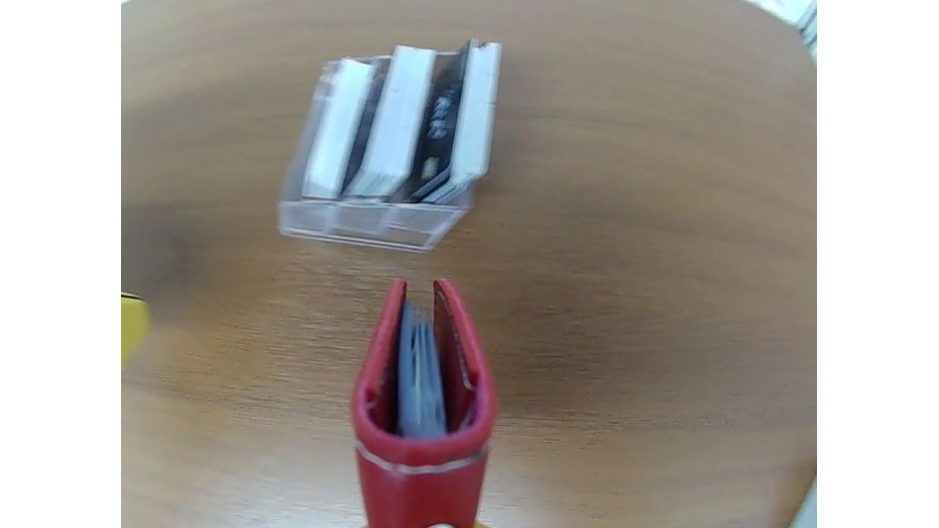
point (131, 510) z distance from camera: 20.2 centimeters
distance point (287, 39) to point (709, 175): 35.1 centimeters
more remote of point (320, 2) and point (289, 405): Point (320, 2)
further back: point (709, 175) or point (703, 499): Point (709, 175)
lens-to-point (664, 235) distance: 27.5 centimeters
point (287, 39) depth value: 31.3 centimeters
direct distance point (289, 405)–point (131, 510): 16.4 centimeters
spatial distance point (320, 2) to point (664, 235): 34.2 centimeters
